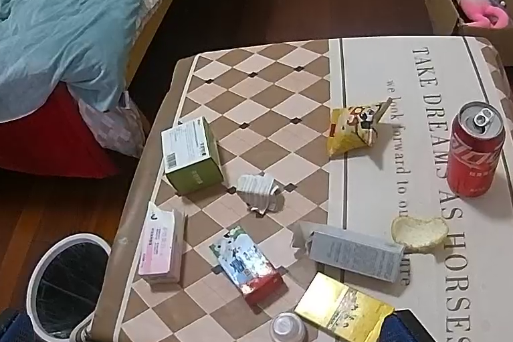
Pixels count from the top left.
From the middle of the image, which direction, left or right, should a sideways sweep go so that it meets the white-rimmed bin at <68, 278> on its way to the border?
Left

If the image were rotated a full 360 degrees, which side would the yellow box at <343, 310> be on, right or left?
Right

